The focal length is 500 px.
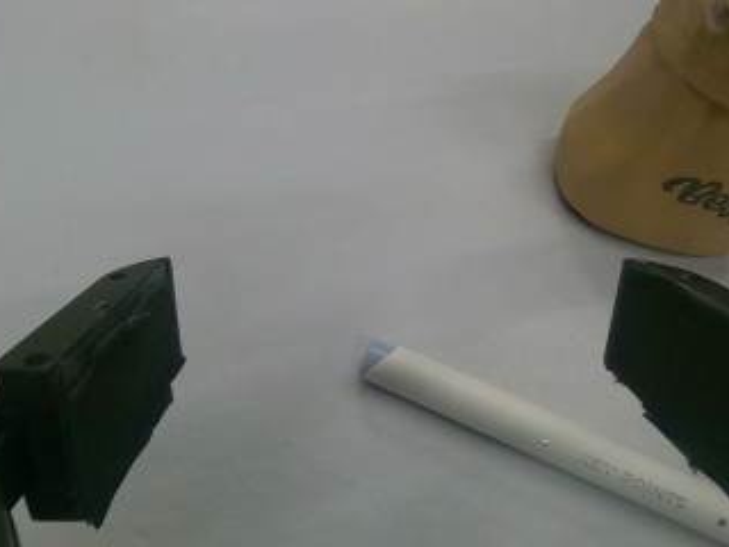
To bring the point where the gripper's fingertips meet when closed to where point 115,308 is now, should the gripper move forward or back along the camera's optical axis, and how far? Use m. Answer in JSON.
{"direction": "back", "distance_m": 0.042}

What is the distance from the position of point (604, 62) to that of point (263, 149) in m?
0.202

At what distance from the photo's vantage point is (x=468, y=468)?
135 mm

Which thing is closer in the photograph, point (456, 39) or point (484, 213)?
point (484, 213)

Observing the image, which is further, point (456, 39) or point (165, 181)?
point (456, 39)

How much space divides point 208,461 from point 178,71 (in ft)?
0.519

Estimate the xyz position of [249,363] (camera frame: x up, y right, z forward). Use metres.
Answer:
(-0.025, -0.033, 0.139)

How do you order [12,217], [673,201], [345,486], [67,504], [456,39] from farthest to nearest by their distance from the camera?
[456,39]
[673,201]
[12,217]
[345,486]
[67,504]

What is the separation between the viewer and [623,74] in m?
0.176

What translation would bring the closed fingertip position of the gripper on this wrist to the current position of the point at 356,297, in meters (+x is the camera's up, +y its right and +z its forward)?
(-0.006, -0.007, 0.046)

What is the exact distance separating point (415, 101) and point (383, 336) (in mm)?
119

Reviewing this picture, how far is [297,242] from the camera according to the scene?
165 mm

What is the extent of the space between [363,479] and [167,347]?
0.069 meters

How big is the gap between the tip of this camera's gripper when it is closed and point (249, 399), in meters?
0.053

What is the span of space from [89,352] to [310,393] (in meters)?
0.081

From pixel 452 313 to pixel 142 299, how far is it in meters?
0.107

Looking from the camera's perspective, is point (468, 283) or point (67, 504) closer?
point (67, 504)

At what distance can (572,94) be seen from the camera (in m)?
0.249

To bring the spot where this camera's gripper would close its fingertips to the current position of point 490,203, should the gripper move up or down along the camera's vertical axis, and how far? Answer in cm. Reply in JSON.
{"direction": "up", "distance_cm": 2.9}

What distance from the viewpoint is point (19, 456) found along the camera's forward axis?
0.059 m

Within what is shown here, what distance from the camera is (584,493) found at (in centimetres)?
13.8

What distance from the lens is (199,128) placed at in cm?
18.6

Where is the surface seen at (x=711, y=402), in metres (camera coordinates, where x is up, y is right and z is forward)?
(-0.019, 0.052, 0.075)

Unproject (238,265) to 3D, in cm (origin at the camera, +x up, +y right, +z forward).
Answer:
(0.3, -4.0, 15.6)

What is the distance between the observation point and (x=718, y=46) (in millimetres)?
141

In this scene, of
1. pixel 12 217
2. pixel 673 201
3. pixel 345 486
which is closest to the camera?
pixel 345 486

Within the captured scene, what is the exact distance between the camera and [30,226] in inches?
5.86
